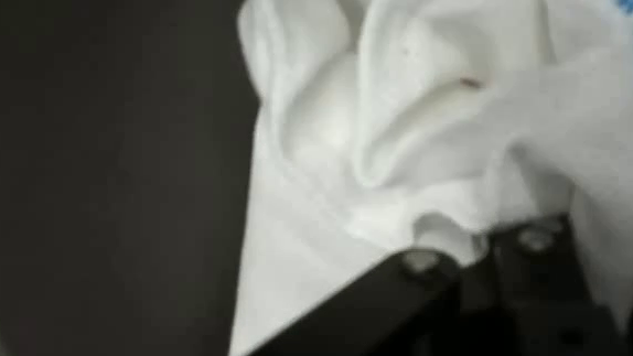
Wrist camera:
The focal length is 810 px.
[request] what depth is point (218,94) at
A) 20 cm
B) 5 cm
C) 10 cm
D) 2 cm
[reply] A) 20 cm
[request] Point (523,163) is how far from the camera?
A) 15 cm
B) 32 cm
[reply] A) 15 cm
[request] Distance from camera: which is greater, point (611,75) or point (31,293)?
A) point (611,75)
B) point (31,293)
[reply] B) point (31,293)
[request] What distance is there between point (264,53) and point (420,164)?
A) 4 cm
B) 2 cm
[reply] A) 4 cm
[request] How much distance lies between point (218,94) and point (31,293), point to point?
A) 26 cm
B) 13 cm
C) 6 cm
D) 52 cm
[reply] C) 6 cm
